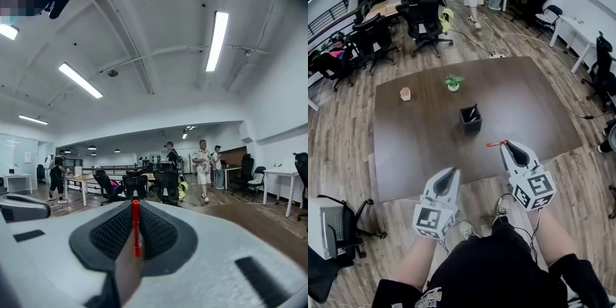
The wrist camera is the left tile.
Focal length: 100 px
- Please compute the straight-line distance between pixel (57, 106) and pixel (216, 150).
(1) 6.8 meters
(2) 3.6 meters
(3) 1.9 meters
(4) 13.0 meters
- 1
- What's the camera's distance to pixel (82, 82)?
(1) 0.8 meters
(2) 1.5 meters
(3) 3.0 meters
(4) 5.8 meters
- 2
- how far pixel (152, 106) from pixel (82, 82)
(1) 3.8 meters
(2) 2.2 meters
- 2
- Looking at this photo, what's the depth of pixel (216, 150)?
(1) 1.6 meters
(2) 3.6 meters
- 2
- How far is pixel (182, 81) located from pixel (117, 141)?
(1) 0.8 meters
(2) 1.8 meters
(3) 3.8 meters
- 3
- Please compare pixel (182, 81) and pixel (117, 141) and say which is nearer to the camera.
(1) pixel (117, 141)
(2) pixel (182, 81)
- 2
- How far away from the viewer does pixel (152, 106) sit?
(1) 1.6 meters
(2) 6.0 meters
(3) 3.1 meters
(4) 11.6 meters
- 3
